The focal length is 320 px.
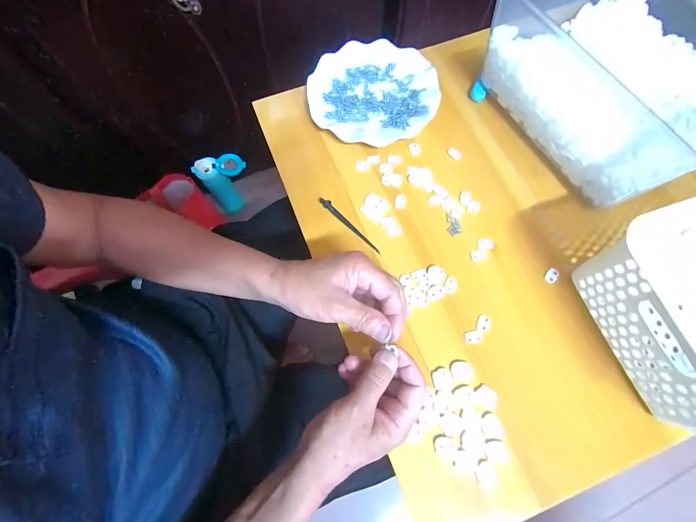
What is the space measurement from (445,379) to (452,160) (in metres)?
0.284

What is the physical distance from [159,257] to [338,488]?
38.2cm

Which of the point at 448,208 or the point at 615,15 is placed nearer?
the point at 448,208

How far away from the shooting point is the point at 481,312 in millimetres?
375

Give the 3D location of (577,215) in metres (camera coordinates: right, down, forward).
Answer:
(0.296, -0.058, 0.416)

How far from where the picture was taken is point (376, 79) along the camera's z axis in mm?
489

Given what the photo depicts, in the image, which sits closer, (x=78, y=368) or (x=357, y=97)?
(x=78, y=368)

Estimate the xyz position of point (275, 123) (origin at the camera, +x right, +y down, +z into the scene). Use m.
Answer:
(-0.103, -0.196, 0.463)

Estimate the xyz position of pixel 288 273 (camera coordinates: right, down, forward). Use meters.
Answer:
(-0.055, 0.012, 0.299)

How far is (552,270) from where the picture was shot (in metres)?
0.391

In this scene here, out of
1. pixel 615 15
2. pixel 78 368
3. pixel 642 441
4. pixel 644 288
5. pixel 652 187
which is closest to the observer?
pixel 78 368

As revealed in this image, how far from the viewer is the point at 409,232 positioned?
41.2 cm

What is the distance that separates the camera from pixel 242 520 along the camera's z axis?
27.6 cm

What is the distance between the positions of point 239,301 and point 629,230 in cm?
44.5

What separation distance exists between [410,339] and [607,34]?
0.528m

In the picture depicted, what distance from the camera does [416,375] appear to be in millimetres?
295

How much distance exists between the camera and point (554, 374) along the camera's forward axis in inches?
13.78

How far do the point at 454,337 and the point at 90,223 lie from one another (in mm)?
397

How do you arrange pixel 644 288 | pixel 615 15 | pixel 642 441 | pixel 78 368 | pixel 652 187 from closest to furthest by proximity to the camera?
1. pixel 78 368
2. pixel 644 288
3. pixel 642 441
4. pixel 652 187
5. pixel 615 15

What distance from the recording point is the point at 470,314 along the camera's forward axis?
1.229 ft

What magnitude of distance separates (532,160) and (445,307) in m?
0.250

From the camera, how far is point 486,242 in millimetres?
404
